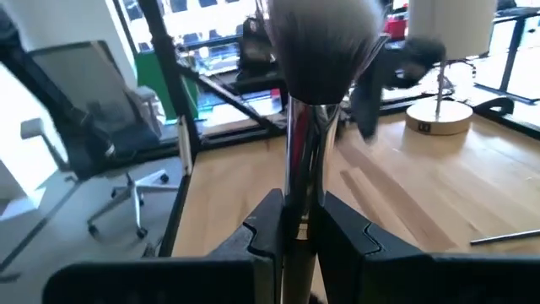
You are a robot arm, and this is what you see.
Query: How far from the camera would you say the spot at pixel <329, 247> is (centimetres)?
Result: around 8.0 centimetres
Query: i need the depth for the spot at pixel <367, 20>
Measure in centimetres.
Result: around 6.3 centimetres
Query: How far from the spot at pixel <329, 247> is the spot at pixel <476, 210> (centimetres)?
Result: around 44.5 centimetres
